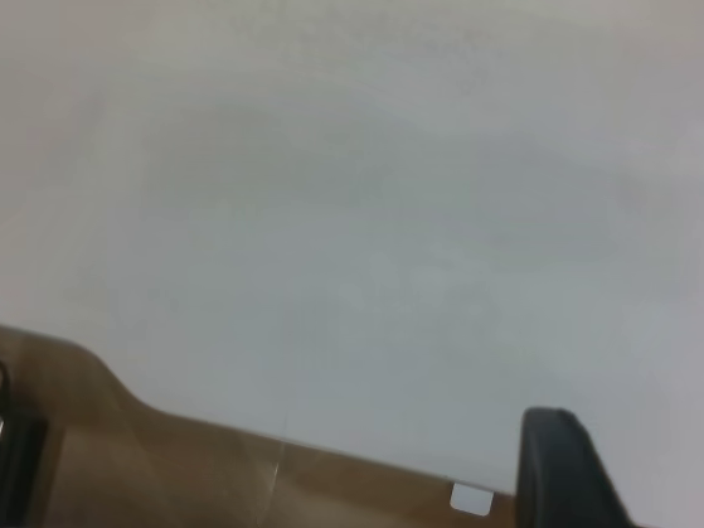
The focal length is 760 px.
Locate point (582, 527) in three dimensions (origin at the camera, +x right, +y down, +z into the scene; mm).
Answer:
(27, 31, 90)

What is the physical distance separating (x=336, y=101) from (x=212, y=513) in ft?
3.29

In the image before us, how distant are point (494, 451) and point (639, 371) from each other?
88mm

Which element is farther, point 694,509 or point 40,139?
point 40,139

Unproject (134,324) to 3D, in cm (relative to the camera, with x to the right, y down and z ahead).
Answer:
(-11.8, 3.3, 41.4)

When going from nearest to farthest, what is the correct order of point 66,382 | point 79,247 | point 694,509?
point 694,509, point 79,247, point 66,382

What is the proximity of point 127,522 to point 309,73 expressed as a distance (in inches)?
41.17

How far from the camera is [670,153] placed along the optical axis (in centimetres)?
44.0

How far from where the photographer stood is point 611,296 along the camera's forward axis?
0.42 meters

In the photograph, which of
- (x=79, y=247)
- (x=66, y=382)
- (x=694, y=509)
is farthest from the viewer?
(x=66, y=382)

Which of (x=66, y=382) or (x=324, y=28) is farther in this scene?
(x=66, y=382)

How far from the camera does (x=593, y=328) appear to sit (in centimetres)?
41.1

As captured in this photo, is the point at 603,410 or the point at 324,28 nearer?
the point at 603,410

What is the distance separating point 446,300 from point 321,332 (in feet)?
0.23

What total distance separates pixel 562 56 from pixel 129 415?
107.8 centimetres

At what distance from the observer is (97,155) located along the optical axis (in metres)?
0.44

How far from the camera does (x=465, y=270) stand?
42.1 centimetres

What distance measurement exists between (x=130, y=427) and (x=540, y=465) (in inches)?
51.39

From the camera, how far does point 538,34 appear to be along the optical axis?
0.46 metres

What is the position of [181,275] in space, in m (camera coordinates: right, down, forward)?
(-0.094, 0.006, 0.422)

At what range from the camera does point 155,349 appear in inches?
16.14

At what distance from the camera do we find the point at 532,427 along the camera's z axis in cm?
11.8

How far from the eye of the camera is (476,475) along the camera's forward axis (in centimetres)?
39.0
